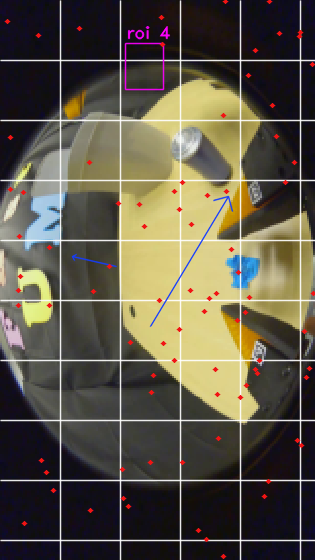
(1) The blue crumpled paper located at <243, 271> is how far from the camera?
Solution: 182 mm
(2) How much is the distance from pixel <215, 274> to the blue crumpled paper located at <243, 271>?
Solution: 64 mm
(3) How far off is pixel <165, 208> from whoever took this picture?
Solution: 338 mm
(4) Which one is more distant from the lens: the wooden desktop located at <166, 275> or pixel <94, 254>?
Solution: pixel <94, 254>
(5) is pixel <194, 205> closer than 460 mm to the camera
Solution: yes
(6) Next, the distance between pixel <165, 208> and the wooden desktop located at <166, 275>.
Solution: 178 mm
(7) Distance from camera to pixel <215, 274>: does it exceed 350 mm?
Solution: no
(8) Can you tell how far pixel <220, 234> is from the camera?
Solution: 134 mm
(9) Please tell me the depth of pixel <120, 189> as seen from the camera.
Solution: 330 mm
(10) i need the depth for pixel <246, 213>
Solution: 81 mm
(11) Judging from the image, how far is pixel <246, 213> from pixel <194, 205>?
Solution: 204 mm
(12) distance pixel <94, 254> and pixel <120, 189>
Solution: 420 mm
